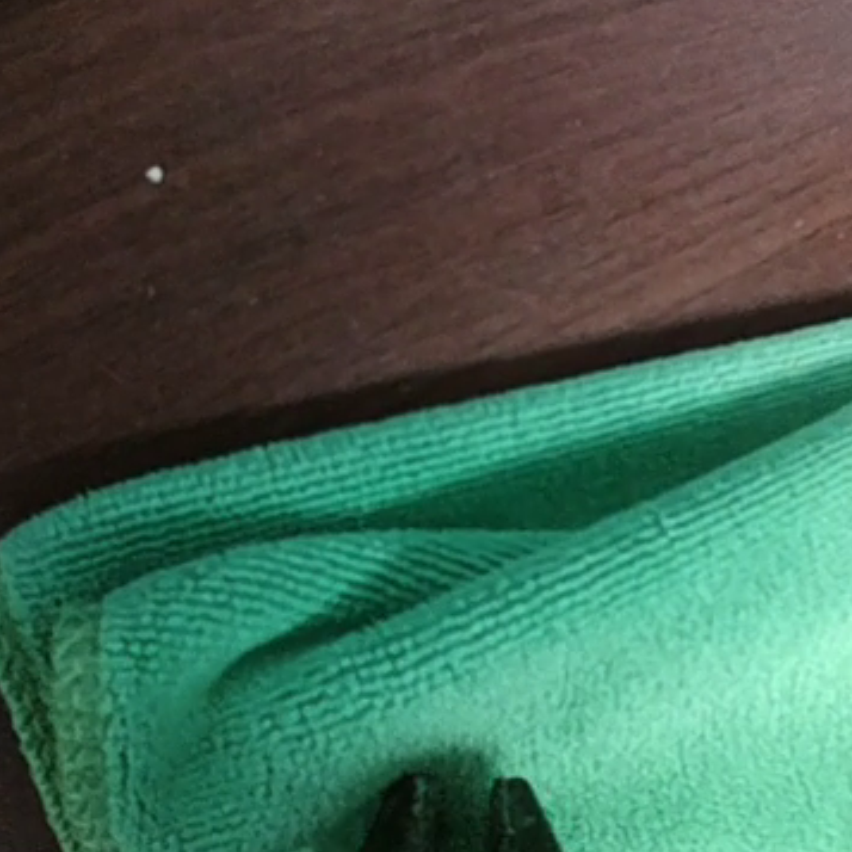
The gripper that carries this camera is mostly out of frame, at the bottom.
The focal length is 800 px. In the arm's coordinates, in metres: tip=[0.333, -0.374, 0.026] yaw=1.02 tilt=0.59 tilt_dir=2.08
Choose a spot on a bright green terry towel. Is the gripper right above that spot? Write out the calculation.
Bright green terry towel: at (817, 614)
Where the gripper would land: (460, 815)
Gap right in the image ≈ 0.053 m
Gap up in the image ≈ 0.022 m
Image right, in the arm's axes = (cos(yaw), sin(yaw)) = (cos(1.02), sin(1.02)) = (0.523, 0.852)
Image up, in the arm's axes = (-sin(yaw), cos(yaw)) = (-0.852, 0.523)
Move = gap right × image right + gap up × image up = 0.053 × (0.523, 0.852) + 0.022 × (-0.852, 0.523) = (0.009, 0.057) m
Goal = tip + move = (0.333, -0.374) + (0.009, 0.057) = (0.342, -0.317) m
Distance to move = √(0.009² + 0.057²) = 0.058 m
Lined up (within 0.02 m)? 0.058 ≥ 0.02, so no
